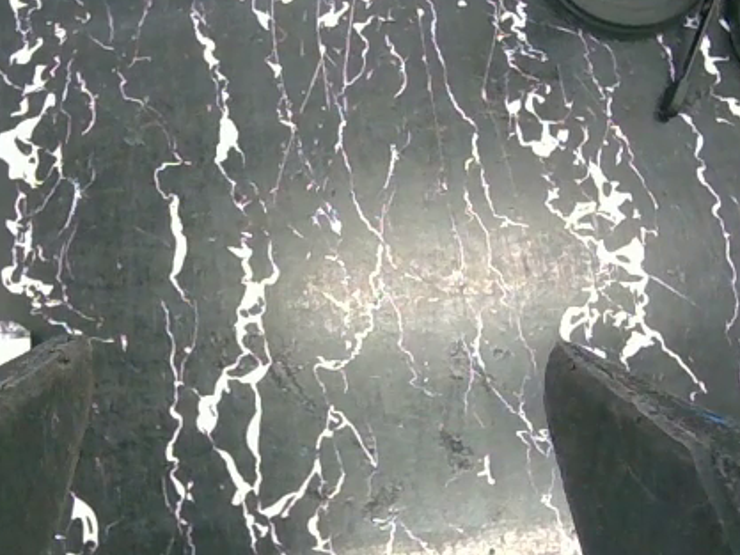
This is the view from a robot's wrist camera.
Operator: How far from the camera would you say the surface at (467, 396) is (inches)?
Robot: 17.4 in
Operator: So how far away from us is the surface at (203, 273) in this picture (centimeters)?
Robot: 44.4 cm
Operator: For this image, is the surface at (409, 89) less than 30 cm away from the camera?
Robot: no
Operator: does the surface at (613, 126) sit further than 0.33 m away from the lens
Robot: yes
